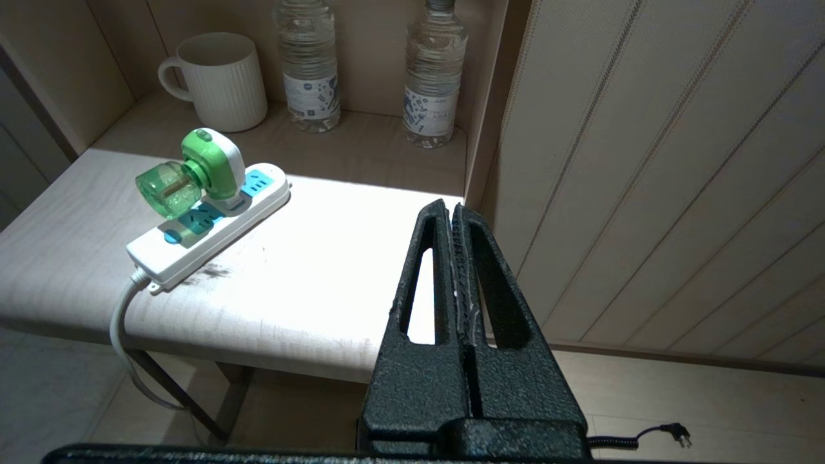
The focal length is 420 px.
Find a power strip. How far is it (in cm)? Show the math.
Location: (182, 243)
Edges: (144, 269), (286, 178)
Size in pixels = √((286 − 144)² + (269 − 178)²) = 169 px
Actual size ≈ 17.5 cm
Distance = focal length × actual size / size in pixels = 420 × 17.5 / 169 = 43.5 cm
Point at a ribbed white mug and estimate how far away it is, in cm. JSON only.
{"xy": [239, 105], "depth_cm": 57.3}
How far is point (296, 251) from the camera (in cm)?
45.9
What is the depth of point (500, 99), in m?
0.40
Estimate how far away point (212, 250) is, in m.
0.44
